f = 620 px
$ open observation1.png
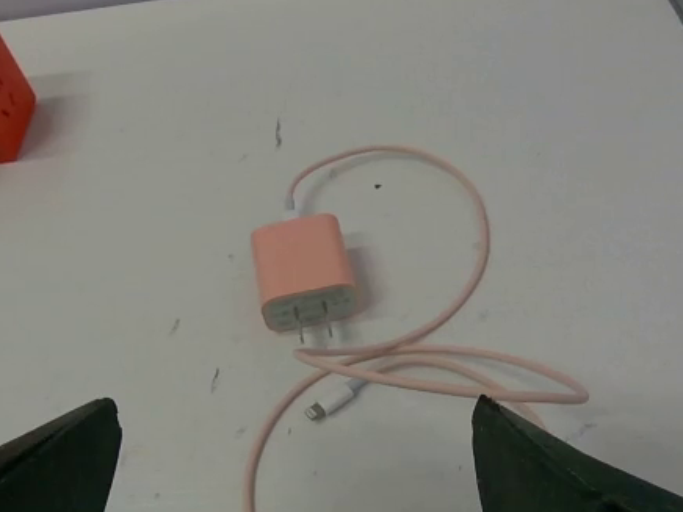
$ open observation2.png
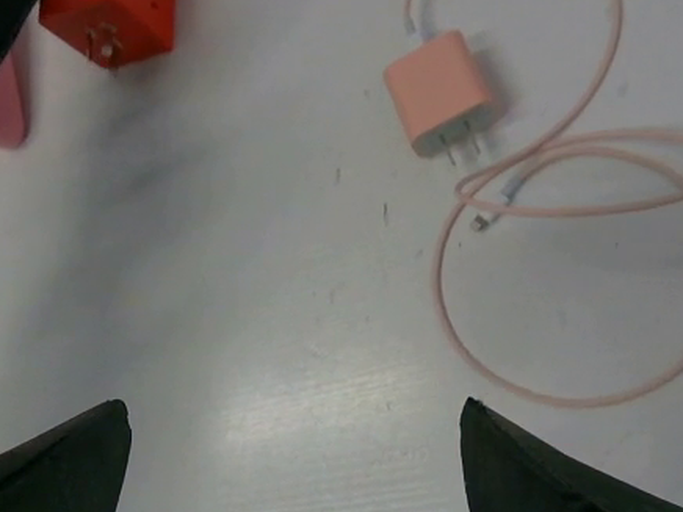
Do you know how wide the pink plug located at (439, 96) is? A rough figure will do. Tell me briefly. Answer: About 4 cm.
